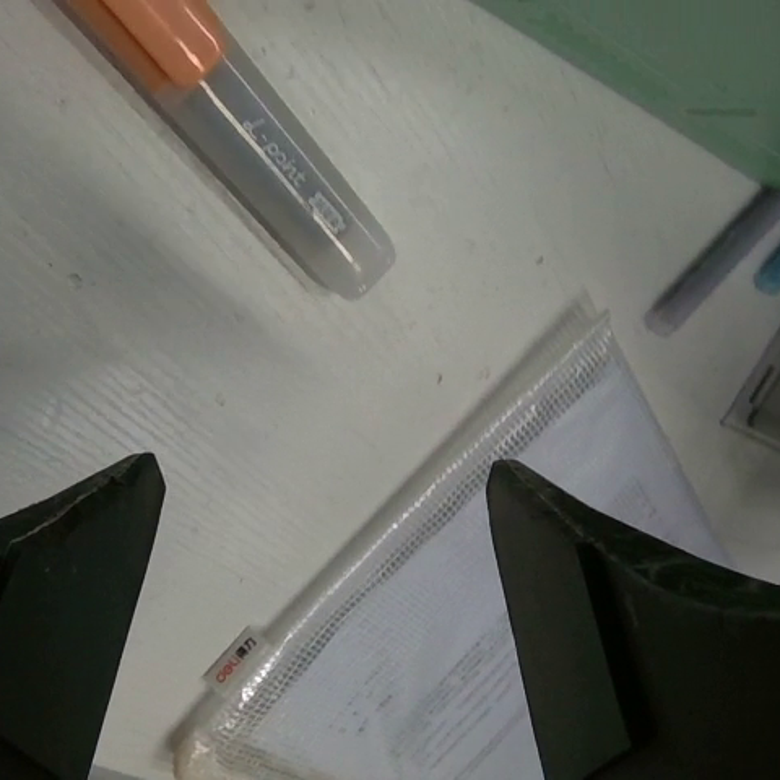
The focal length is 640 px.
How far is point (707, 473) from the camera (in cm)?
32.9
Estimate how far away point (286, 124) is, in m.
0.17
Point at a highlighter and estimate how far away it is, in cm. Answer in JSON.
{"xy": [169, 47], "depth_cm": 13.8}
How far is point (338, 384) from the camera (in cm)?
21.1
